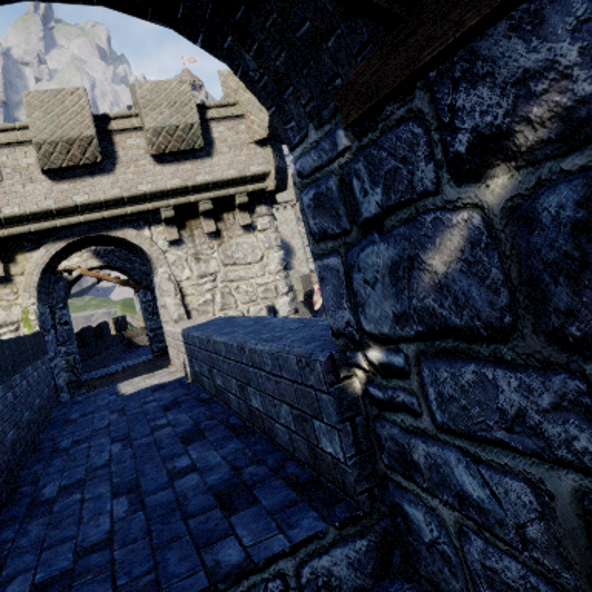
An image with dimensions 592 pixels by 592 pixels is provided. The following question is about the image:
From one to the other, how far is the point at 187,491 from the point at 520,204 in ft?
12.7

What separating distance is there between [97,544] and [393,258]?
10.6 feet

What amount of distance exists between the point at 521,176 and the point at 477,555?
6.36 feet

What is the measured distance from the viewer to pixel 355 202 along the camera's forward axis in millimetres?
2753

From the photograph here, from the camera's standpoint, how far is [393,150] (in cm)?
229

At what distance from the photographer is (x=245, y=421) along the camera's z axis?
6087mm

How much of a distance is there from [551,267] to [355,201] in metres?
1.27

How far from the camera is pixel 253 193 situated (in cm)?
1355

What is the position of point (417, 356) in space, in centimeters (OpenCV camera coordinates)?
(63, 30, 261)

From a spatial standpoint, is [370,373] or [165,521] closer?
[370,373]

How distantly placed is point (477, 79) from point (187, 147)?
37.7 ft

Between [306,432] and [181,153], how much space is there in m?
10.1

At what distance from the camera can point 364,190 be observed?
263cm

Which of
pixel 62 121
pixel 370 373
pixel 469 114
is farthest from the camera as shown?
pixel 62 121

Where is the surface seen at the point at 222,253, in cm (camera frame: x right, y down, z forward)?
(-196, -120, 1326)

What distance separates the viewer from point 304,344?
4.00m

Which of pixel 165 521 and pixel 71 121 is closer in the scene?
pixel 165 521

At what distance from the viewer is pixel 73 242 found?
12.1 m

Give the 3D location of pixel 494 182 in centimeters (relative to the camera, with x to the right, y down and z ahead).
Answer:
(74, -43, 179)

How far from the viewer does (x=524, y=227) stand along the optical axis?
68.1 inches

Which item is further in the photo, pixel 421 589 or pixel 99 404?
pixel 99 404

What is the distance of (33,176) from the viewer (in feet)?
36.9

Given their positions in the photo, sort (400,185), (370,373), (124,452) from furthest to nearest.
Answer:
(124,452)
(370,373)
(400,185)
